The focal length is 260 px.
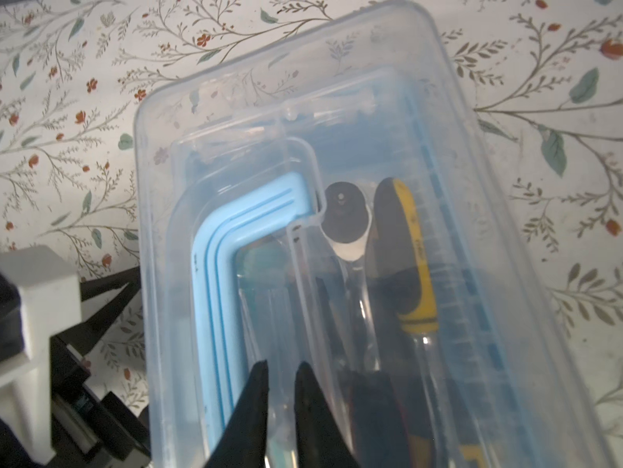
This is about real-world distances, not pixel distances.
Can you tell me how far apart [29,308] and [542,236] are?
29.6 cm

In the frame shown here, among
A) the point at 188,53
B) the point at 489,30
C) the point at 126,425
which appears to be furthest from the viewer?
the point at 188,53

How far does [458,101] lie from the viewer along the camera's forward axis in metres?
0.230

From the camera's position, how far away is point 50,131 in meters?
0.276

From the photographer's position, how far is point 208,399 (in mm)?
91

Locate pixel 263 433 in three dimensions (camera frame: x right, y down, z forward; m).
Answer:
(-0.013, 0.049, 0.068)

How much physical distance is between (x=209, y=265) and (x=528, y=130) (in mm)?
254

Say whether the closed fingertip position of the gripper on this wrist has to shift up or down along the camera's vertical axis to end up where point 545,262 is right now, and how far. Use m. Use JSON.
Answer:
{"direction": "up", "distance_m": 0.030}

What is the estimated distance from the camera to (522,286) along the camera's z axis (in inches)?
7.94

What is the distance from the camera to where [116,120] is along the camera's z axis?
0.268m

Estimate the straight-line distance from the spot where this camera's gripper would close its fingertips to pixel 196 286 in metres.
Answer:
0.045

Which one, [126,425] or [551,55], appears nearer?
[126,425]

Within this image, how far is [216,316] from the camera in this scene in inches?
3.77

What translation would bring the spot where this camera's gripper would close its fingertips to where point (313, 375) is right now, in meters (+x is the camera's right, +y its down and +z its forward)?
(0.012, -0.006, -0.008)

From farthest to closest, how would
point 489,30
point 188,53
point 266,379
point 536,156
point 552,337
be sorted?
point 188,53
point 489,30
point 536,156
point 552,337
point 266,379

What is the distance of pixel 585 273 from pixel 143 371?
0.343 metres

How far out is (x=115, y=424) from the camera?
5.60 inches

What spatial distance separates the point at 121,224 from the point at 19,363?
18.0 cm

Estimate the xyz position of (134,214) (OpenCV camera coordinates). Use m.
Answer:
(-0.179, -0.019, 0.245)

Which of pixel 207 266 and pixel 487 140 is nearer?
pixel 207 266

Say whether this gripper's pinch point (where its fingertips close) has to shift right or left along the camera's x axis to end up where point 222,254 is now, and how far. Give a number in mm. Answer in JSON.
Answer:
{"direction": "left", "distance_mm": 23}

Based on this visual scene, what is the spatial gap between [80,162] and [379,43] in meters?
0.333

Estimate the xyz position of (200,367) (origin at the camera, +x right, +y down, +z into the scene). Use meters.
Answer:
(-0.041, 0.046, 0.093)

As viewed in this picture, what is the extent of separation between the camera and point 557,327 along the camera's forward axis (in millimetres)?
195

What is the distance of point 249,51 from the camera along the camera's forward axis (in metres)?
0.263
